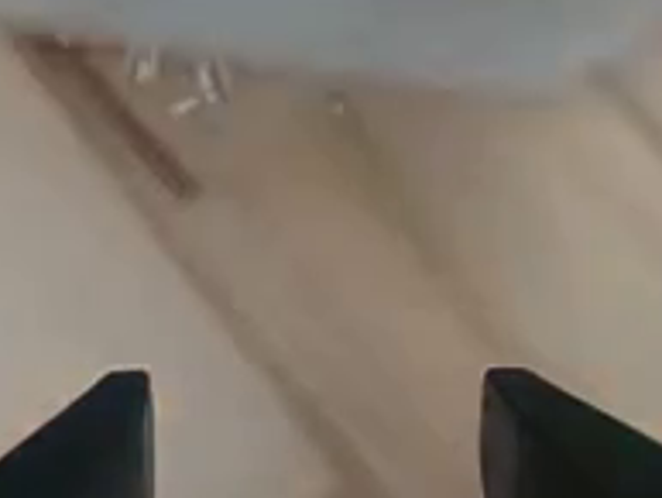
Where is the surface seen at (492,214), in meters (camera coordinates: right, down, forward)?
(0.025, -0.006, 0.182)

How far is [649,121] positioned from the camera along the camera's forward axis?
18.3 cm

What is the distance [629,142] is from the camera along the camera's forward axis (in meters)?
0.18

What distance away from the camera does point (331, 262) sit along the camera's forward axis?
0.18 meters

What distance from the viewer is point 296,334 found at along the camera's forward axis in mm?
180

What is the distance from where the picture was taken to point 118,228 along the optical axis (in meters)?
0.18

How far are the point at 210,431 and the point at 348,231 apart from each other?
0.128 ft

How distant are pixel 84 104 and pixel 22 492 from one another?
123mm

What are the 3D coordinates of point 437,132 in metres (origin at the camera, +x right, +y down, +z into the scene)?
(0.017, -0.019, 0.185)

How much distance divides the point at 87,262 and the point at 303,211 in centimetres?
3.7

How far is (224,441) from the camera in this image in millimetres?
178

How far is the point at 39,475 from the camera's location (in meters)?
0.08

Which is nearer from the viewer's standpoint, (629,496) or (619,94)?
(629,496)

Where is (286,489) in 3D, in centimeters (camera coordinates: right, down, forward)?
(-0.8, 3.8, 17.6)

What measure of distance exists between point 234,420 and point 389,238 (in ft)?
0.13

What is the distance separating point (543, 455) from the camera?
9.2 centimetres

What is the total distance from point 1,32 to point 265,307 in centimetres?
6.8

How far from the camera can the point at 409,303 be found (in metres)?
0.18

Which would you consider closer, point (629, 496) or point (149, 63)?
point (629, 496)

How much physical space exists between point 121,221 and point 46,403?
0.03 meters

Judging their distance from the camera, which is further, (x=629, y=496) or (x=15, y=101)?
(x=15, y=101)
